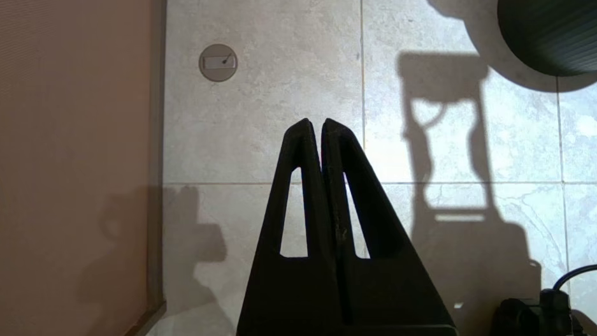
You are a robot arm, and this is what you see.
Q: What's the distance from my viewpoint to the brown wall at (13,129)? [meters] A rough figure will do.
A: Around 0.29 m
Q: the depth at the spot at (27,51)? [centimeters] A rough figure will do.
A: Around 30 cm
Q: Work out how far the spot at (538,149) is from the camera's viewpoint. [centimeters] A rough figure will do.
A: Around 66 cm
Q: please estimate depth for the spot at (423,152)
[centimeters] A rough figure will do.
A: Around 64 cm
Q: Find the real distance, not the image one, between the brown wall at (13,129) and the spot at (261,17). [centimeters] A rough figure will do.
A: Around 43 cm
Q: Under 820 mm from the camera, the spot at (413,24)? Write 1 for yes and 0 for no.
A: 1
